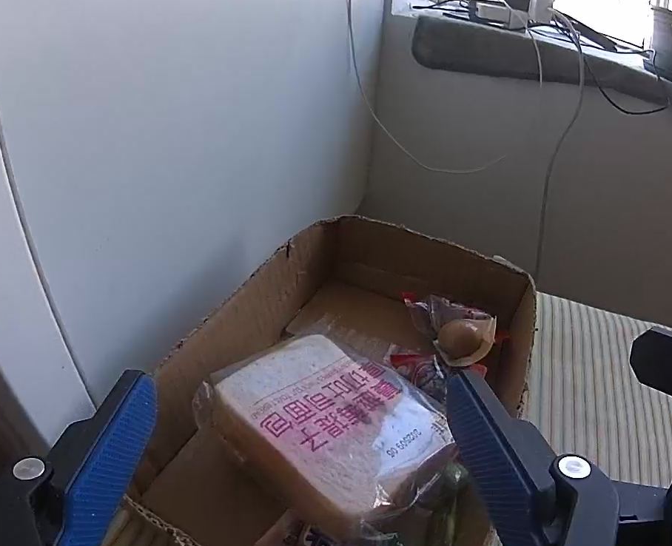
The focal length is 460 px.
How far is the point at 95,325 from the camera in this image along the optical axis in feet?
0.681

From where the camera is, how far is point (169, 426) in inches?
8.91

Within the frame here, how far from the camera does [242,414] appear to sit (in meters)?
0.201

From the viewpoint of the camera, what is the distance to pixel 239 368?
0.226 metres

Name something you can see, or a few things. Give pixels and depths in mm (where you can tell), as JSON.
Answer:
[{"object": "cardboard box", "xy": [237, 311], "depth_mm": 271}, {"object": "clear wrapper", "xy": [462, 336]}]

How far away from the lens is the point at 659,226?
2.025 ft

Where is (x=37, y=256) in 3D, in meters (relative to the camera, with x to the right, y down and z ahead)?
(-0.123, -0.006, 0.159)

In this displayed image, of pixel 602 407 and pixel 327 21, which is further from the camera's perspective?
pixel 327 21

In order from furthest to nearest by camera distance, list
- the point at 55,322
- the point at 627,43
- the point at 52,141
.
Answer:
1. the point at 627,43
2. the point at 55,322
3. the point at 52,141

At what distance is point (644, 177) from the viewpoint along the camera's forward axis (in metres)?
0.588

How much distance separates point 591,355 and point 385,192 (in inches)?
19.74

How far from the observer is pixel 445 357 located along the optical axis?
273mm

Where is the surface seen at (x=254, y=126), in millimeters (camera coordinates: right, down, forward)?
(-60, -110, 327)

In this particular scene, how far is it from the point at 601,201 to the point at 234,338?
629 millimetres

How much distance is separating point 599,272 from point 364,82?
1.654 ft

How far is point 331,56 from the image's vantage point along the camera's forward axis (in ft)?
1.452

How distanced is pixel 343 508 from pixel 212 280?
203 millimetres

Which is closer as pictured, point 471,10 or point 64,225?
point 64,225
